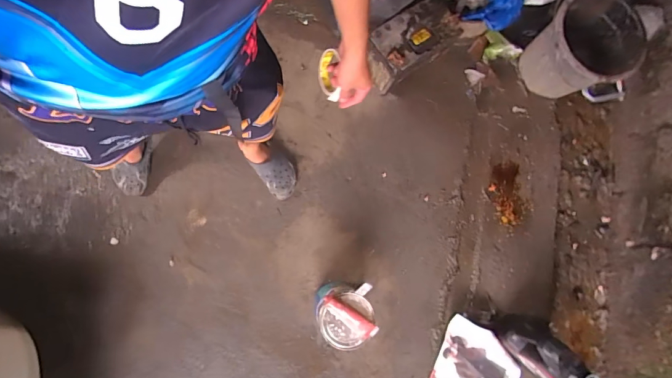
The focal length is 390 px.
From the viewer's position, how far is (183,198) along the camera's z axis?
1293 millimetres

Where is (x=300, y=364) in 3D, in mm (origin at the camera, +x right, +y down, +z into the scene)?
(-116, 574, 1259)

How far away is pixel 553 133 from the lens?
1463mm

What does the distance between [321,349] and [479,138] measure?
92.3 cm

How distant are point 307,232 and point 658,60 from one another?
134.5 cm

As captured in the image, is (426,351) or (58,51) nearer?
(58,51)

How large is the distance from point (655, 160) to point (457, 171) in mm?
609

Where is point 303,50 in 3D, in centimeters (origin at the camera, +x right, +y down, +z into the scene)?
(-12.0, -50.4, 139.8)

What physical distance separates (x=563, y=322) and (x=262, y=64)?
1345mm

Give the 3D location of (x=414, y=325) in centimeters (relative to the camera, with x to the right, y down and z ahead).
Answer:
(25.7, 45.2, 128.1)

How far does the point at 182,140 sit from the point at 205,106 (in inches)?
32.62

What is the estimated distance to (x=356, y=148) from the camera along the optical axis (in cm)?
138.8

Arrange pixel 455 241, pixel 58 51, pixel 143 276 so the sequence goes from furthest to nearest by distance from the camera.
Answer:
pixel 455 241, pixel 143 276, pixel 58 51

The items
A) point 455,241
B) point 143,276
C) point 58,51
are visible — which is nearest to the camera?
point 58,51

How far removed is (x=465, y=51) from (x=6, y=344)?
1.608 meters

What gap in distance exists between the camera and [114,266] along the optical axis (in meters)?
1.242

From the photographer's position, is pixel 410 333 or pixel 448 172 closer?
pixel 410 333

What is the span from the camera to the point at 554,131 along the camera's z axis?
1.462 metres

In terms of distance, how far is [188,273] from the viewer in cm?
124.2

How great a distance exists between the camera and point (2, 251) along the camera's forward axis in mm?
1232

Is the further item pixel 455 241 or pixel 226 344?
pixel 455 241

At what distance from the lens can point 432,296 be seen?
1.312 metres

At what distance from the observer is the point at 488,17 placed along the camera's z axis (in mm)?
1318
